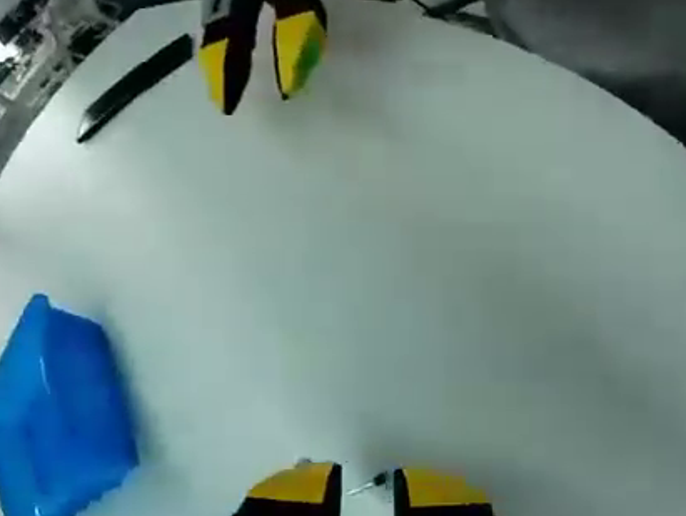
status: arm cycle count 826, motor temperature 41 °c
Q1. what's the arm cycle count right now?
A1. the arm cycle count is 826.

Q2. Work out how far the spot at pixel (376, 480) is from the camera's viewpoint. Don't use digits.
A2. five inches

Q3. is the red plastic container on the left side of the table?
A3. the plastic container on the left is blue, not red.

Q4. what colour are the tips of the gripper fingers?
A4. yellow and black

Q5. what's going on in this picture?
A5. a wrist camera looks down at a pale tabletop with a blue plastic container at the left, yellow and black gripper tips at the top and bottom, and a small thin item near the bottom pair.

Q6. If you measured straight from pixel (593, 286) to the spot at pixel (376, 480) with a ruler, what would you get? Don't use digits.
A6. five inches

